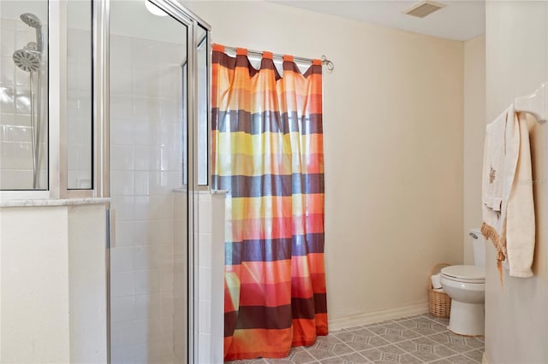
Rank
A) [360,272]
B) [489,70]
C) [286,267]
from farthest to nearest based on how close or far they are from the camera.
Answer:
[360,272] → [286,267] → [489,70]

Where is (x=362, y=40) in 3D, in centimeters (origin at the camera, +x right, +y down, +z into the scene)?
(71, -114, 290)

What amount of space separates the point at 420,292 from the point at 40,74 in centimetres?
313

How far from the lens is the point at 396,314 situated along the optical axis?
302cm

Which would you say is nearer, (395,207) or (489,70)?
(489,70)

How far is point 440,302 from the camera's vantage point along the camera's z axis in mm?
3010

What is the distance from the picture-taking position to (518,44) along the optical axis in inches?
65.7

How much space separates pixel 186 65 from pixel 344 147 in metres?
1.43

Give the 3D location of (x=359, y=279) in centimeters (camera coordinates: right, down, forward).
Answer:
(69, 79, 289)

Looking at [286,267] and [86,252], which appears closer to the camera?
[86,252]

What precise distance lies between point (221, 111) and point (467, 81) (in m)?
2.35

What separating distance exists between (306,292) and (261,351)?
49 centimetres

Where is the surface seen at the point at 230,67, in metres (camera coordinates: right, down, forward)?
(-0.29, -0.77, 2.42)

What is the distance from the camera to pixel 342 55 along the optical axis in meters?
2.83

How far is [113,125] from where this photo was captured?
60.4 inches

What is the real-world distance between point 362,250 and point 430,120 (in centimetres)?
133

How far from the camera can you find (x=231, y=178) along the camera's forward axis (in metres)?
2.39

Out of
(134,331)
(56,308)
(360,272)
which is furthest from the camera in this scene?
(360,272)

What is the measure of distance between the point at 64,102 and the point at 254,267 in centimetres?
164

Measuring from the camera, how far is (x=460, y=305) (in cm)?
269

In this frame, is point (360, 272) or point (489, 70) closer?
point (489, 70)

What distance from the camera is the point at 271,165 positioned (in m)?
2.46

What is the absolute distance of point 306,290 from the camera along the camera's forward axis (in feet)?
8.34
